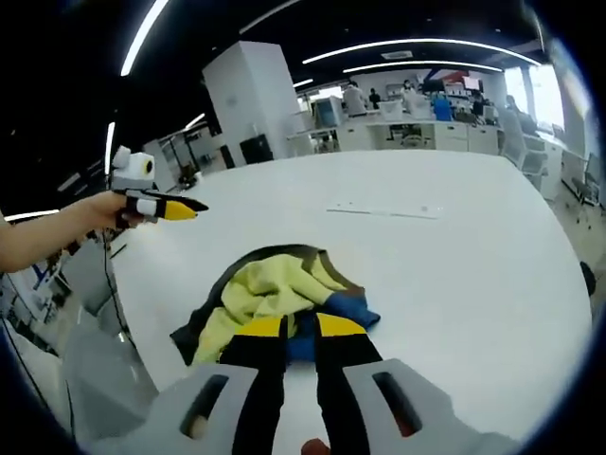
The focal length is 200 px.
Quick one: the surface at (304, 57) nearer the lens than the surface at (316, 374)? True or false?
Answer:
False
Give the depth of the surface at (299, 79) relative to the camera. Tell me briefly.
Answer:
I'd say 4.728m.
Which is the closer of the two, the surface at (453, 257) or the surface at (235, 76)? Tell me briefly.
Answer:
The nearer one is the surface at (453, 257).
